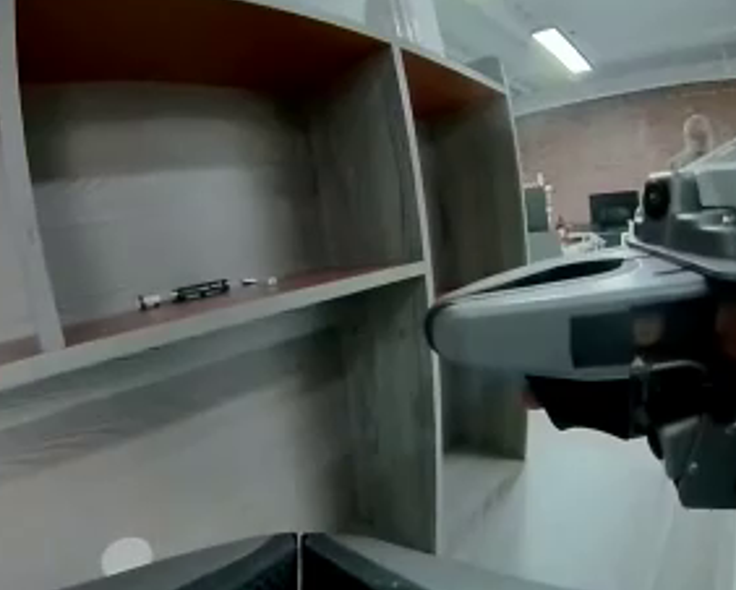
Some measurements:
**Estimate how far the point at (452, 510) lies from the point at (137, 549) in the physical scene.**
About 37.4 cm apart.

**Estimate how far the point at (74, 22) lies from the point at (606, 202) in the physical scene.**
About 551.0 cm apart.

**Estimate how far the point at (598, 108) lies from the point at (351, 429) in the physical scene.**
About 586.4 cm apart.

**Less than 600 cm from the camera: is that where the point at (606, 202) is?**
yep

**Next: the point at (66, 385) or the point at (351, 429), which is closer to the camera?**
The point at (66, 385) is closer to the camera.

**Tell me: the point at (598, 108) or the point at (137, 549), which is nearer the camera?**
It's the point at (137, 549).

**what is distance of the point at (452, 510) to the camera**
45.7 cm from the camera.

